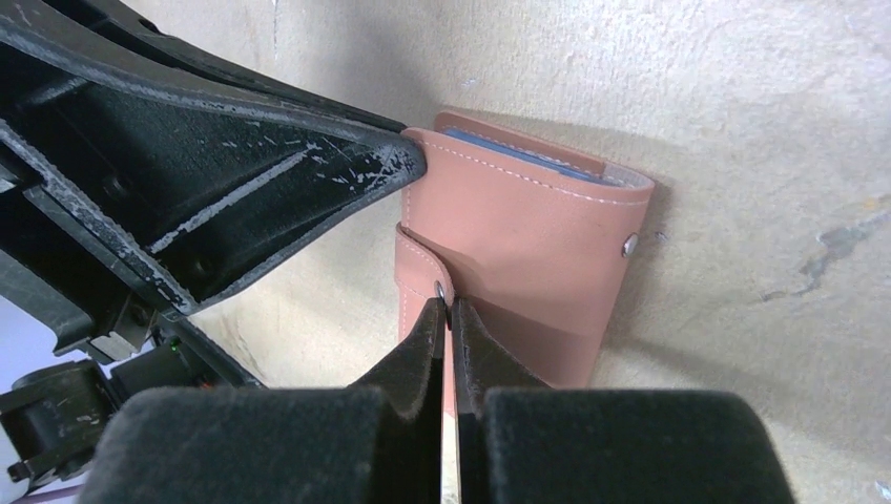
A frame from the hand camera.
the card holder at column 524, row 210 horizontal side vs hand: Right
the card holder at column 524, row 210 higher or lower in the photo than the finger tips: Higher
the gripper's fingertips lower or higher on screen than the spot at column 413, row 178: Lower
